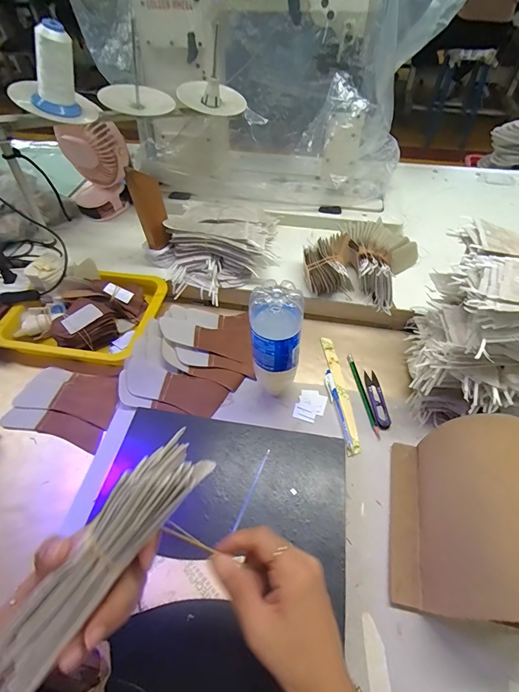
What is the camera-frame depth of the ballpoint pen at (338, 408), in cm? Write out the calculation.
Opposite edges: (325, 371), (352, 453)
Real size across the view ~ 12.8 cm
Size in pixels = sqrt((352 - 325)**2 + (453 - 371)**2) = 86 px
Focal length ~ 360 px
Distance from the camera = focal length * real size / size in pixels = 360 * 12.8 / 86 = 53.6 cm
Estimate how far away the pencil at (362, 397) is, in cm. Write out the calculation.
Opposite edges: (349, 354), (379, 439)
Real size across the view ~ 13.7 cm
Size in pixels = sqrt((379 - 349)**2 + (439 - 354)**2) = 90 px
Distance from the camera = focal length * real size / size in pixels = 360 * 13.7 / 90 = 54.8 cm
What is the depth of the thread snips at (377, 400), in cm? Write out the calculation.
Opposite edges: (366, 371), (383, 430)
Real size across the view ~ 9.3 cm
Size in pixels = sqrt((383 - 366)**2 + (430 - 371)**2) = 61 px
Distance from the camera = focal length * real size / size in pixels = 360 * 9.3 / 61 = 54.9 cm
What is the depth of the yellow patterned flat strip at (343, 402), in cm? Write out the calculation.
Opposite edges: (322, 337), (355, 454)
Real size across the view ~ 18.8 cm
Size in pixels = sqrt((355 - 322)**2 + (454 - 337)**2) = 122 px
Distance from the camera = focal length * real size / size in pixels = 360 * 18.8 / 122 = 55.5 cm
